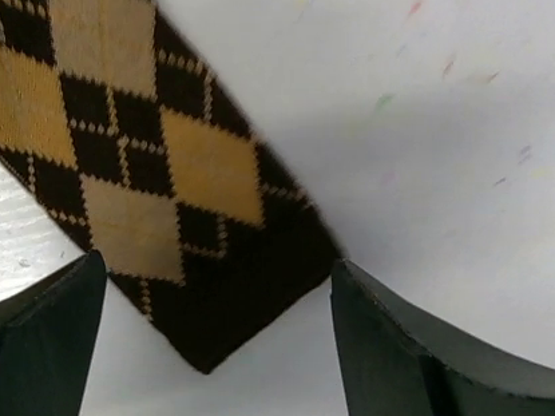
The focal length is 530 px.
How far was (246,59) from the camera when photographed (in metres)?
0.197

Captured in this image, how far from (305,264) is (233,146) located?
53 mm

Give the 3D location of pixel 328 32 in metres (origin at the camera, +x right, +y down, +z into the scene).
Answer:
(0.019, -0.067, 0.203)

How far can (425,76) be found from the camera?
0.215 metres

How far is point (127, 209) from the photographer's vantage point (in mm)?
185

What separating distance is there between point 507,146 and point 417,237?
5.5 centimetres

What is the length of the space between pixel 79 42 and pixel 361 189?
120mm

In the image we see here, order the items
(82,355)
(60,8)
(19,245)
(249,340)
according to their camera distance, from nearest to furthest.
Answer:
(82,355), (60,8), (19,245), (249,340)

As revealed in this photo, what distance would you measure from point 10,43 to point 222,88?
7.3cm

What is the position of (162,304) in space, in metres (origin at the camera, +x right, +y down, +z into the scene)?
(-0.043, 0.036, 0.194)

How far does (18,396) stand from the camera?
0.293ft

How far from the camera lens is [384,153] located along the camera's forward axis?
21.5 centimetres

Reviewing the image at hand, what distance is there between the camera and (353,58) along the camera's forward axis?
207 millimetres

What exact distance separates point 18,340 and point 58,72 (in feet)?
0.363

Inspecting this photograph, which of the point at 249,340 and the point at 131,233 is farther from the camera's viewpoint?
the point at 249,340

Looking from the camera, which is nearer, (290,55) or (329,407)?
(290,55)

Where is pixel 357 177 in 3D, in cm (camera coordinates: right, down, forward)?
(3.2, -1.2, 21.4)

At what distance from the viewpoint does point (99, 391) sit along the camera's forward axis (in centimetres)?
20.1

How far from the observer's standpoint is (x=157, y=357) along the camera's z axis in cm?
20.5

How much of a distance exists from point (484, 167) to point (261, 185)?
0.324ft

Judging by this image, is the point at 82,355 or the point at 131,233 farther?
the point at 131,233

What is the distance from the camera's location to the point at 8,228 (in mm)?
184

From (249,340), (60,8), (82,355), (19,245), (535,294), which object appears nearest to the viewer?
(82,355)
